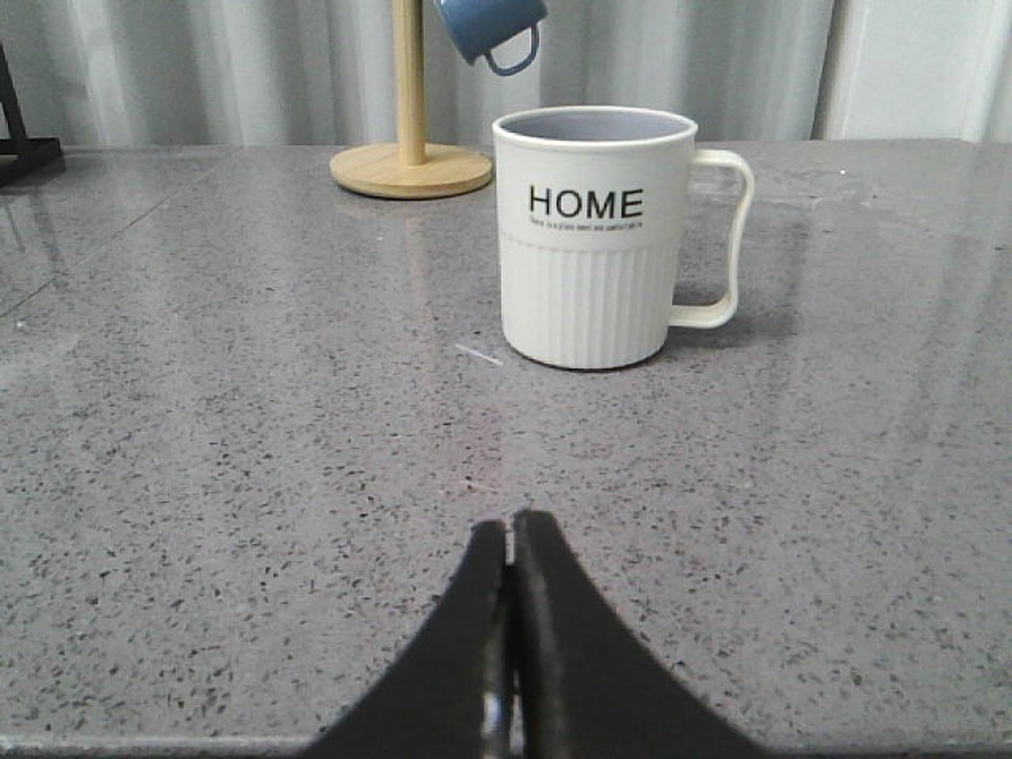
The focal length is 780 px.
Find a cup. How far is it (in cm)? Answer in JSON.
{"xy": [592, 177], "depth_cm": 29.3}
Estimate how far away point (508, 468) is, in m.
0.27
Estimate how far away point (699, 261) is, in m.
0.46
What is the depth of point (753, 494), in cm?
26.0
